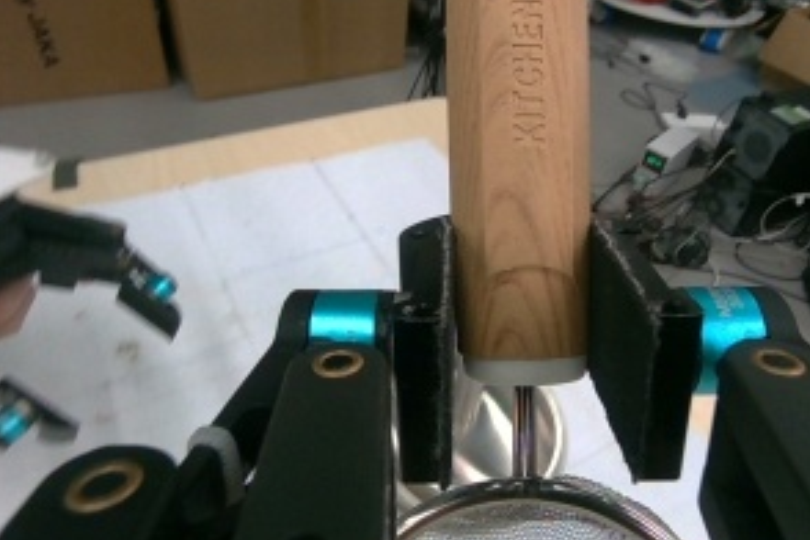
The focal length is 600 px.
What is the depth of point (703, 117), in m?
2.24
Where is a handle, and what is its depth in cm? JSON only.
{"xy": [516, 26], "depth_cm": 9.1}
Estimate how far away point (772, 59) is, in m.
2.53
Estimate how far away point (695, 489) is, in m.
0.40
